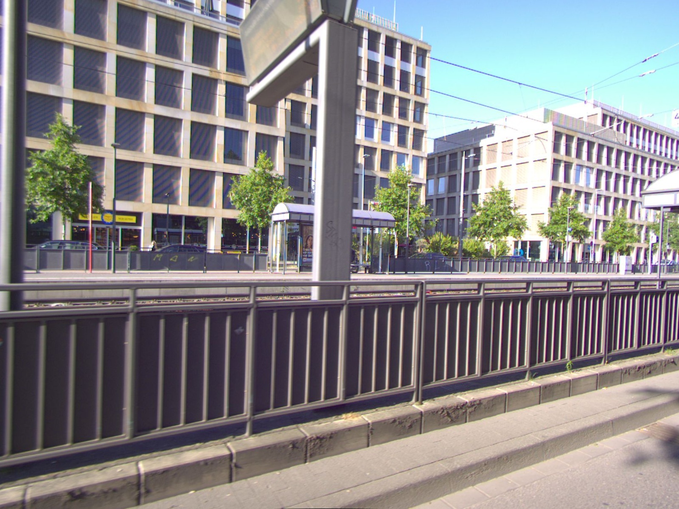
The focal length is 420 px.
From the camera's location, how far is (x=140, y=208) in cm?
3210

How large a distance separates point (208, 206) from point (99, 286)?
112 feet

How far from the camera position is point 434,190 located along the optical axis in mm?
78211

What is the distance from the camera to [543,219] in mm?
52147

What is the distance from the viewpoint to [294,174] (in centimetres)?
5092

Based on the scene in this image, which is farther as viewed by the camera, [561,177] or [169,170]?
[561,177]

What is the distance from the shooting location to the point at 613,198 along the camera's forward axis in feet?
228

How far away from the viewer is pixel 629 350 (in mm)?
5437

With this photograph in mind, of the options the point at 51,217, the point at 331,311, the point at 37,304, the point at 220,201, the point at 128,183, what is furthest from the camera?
the point at 220,201

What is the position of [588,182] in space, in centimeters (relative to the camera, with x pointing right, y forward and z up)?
(3825, 6530, 1068)

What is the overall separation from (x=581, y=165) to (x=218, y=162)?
55030 millimetres

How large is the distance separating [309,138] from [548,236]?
5482 cm

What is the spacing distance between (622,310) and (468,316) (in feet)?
8.97

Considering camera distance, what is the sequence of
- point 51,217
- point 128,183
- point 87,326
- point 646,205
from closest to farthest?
point 87,326 < point 646,205 < point 51,217 < point 128,183

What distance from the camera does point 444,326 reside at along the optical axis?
3.55 metres

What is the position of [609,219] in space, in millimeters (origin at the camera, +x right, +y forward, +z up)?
(36768, 58001, 4629)

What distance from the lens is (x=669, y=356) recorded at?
555 cm

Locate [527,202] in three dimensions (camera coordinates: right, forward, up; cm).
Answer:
(2741, 6172, 732)

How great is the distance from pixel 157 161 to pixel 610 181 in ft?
223

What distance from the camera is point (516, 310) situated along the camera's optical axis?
4.15m

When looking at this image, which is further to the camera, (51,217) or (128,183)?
(128,183)

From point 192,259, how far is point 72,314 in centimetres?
846
